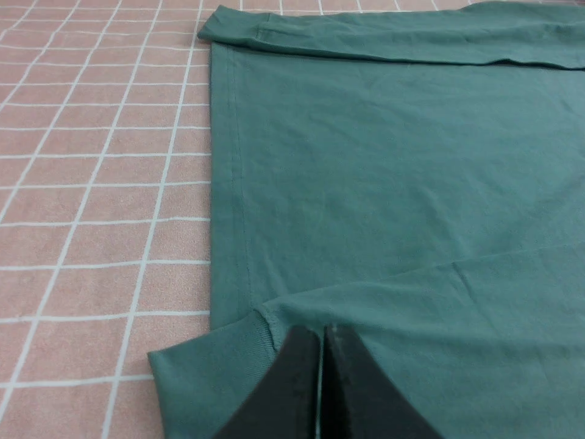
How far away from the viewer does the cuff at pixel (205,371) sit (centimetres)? 26.7 centimetres.
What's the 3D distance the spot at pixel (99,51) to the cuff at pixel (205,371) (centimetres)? Estimated: 41.4 centimetres.
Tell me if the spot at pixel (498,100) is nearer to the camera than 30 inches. yes
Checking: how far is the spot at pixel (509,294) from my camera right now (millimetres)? About 312 millimetres.
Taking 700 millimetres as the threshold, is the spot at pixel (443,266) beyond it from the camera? no
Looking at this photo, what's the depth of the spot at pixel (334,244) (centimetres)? The camera is 34.2 centimetres from the spot at pixel (334,244).
